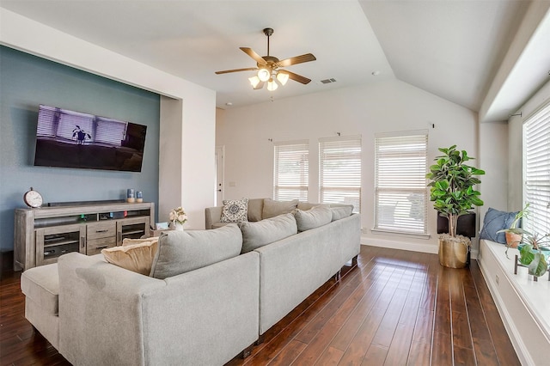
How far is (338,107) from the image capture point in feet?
18.8

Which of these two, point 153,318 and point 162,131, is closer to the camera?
point 153,318

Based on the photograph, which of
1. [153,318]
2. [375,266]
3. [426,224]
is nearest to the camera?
[153,318]

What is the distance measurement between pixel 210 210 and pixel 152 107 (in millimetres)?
2441

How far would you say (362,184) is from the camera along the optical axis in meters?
5.49

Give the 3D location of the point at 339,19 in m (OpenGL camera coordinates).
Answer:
(0.75, 1.90, -3.21)

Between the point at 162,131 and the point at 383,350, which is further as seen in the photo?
the point at 162,131

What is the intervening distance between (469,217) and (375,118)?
7.67ft

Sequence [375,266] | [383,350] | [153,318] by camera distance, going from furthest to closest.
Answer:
1. [375,266]
2. [383,350]
3. [153,318]

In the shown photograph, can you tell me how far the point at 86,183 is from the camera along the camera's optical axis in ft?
14.7

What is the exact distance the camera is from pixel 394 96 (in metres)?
5.15

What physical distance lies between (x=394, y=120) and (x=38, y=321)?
5.48 metres

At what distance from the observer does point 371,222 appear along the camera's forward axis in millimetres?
5398

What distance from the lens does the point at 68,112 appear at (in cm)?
400

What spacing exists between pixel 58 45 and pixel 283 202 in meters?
3.93

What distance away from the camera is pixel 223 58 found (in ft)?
14.2

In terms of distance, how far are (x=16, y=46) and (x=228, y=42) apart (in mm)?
2471

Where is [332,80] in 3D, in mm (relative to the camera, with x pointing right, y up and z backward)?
(1076, 1934, -5223)

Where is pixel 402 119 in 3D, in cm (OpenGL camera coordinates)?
(234, 116, -508)

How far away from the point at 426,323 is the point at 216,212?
3.59m

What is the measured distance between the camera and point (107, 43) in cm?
393

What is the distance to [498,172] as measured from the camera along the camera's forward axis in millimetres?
4223

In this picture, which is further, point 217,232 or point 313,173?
point 313,173
